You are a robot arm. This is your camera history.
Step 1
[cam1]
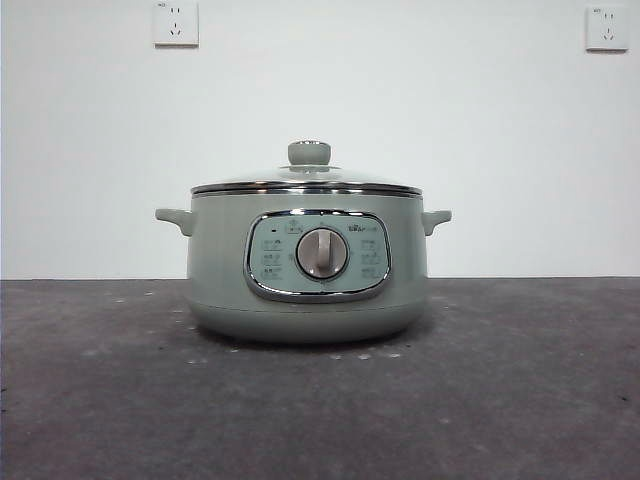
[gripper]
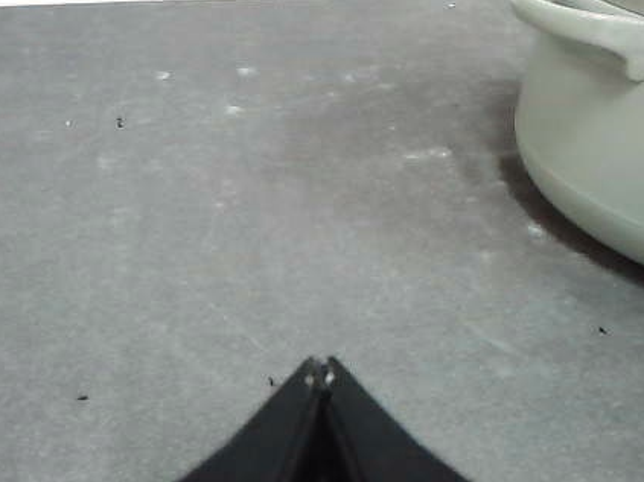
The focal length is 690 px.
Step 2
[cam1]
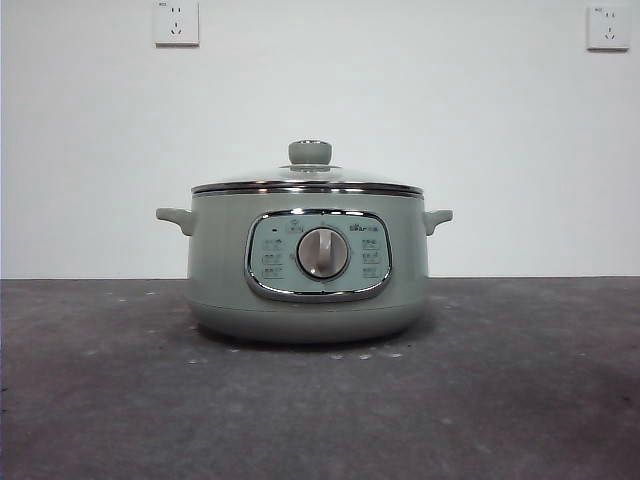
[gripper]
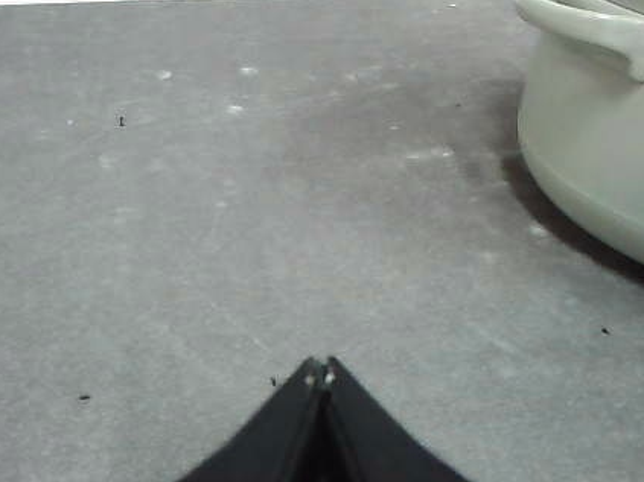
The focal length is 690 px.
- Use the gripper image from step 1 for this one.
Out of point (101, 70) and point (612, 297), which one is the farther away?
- Point (101, 70), I'd say.
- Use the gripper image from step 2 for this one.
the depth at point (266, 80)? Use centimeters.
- 53.1 cm.
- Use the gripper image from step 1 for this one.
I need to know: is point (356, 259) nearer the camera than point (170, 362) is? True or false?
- False.
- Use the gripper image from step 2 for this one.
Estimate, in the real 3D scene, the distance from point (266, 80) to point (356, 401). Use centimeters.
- My estimate is 45.0 cm.
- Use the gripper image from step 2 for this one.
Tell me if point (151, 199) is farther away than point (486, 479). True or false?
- True.
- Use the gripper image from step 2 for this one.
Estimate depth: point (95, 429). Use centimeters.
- Point (95, 429) sits about 25.5 cm away.
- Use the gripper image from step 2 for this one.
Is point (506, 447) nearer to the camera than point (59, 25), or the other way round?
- That would be point (506, 447).
